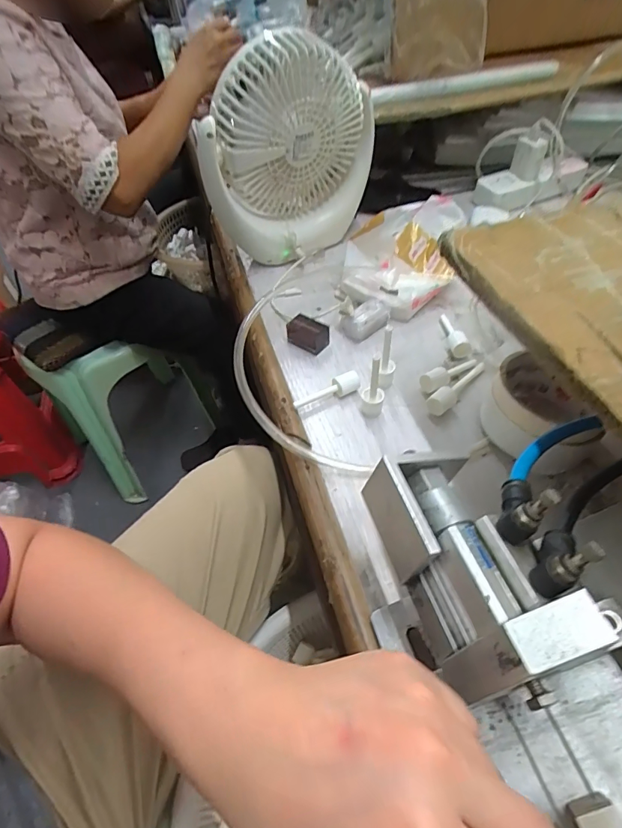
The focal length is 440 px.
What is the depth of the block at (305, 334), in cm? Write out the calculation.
Edge pixels: (286, 324), (329, 344)
Real size ≈ 4.9 cm
Size in pixels = √((329 − 286)² + (344 − 324)²) = 47 px
Depth = focal length × real size / size in pixels = 440 × 4.9 / 47 = 45.9 cm
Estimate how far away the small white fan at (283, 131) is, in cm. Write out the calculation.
Edge pixels: (283, 26), (283, 265)
Real size ≈ 26.8 cm
Size in pixels = 265 − 26 = 239 px
Depth = focal length × real size / size in pixels = 440 × 26.8 / 239 = 49.3 cm
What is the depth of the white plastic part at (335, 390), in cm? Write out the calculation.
Edge pixels: (295, 409), (359, 377)
Real size ≈ 6.5 cm
Size in pixels = √((359 − 295)² + (409 − 377)²) = 72 px
Depth = focal length × real size / size in pixels = 440 × 6.5 / 72 = 39.7 cm
